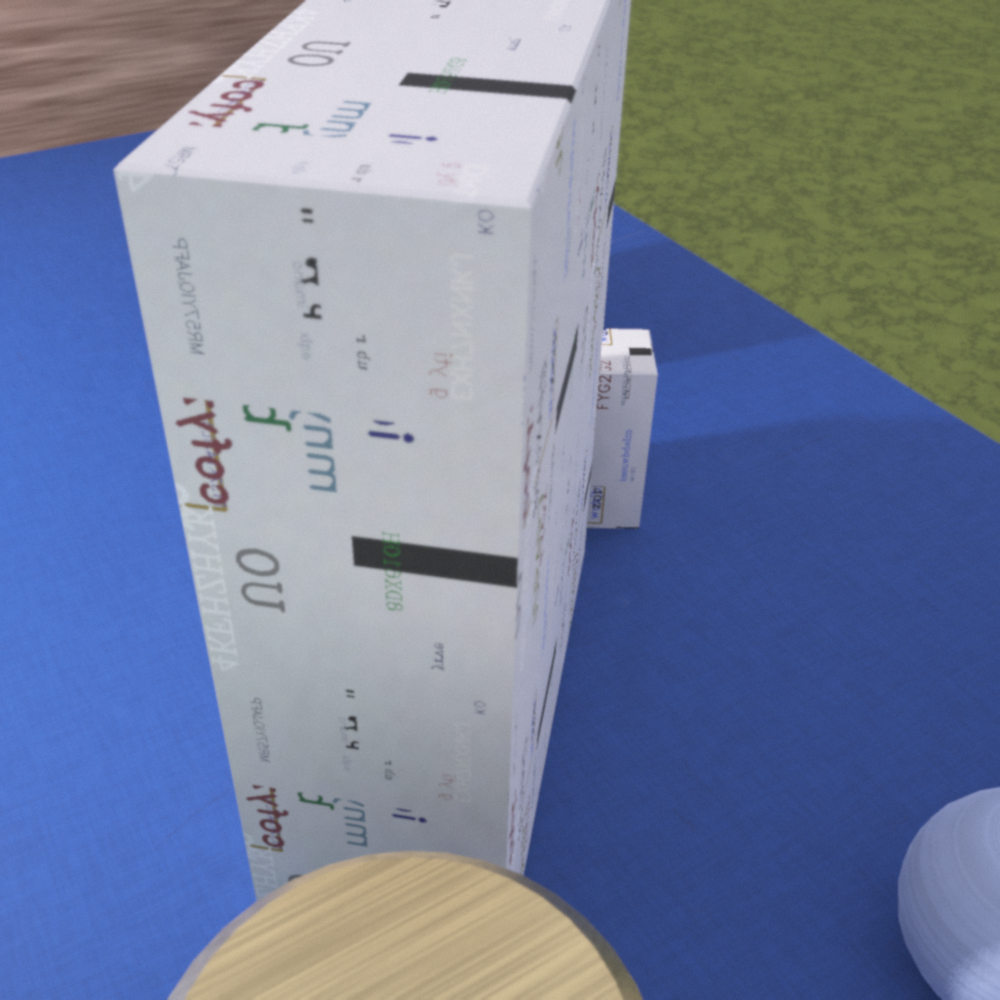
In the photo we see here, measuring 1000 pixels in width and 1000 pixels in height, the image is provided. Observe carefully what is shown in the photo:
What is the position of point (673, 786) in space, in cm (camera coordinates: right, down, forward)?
(5.0, 8.3, 33.3)

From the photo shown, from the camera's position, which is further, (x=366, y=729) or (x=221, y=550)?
(x=366, y=729)

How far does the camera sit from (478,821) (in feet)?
0.796

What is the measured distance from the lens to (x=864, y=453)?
465 mm

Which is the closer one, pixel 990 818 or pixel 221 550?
pixel 221 550

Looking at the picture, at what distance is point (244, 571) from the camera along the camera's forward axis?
0.688 feet

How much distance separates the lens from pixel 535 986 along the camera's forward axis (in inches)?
6.63

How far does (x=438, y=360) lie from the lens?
0.174 m

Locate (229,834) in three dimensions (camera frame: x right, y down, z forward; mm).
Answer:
(-75, 92, 317)

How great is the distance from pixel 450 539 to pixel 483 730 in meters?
0.048

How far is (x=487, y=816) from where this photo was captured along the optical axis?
0.241m

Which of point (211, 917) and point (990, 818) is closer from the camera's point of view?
point (990, 818)

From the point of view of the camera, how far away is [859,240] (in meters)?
2.269

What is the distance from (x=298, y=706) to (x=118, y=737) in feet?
0.453

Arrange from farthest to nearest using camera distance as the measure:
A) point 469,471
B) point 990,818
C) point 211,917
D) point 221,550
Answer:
point 211,917
point 990,818
point 221,550
point 469,471

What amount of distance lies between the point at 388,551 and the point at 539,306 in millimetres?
51

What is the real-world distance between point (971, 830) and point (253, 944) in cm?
17.0

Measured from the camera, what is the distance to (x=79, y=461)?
0.451 meters

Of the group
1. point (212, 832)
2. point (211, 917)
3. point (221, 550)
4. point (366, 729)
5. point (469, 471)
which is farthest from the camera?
point (212, 832)

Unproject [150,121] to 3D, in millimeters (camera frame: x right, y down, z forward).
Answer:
(-220, -238, 724)

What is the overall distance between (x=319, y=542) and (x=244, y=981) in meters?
0.072

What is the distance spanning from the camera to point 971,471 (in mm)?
457

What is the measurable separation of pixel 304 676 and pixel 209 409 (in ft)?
0.203
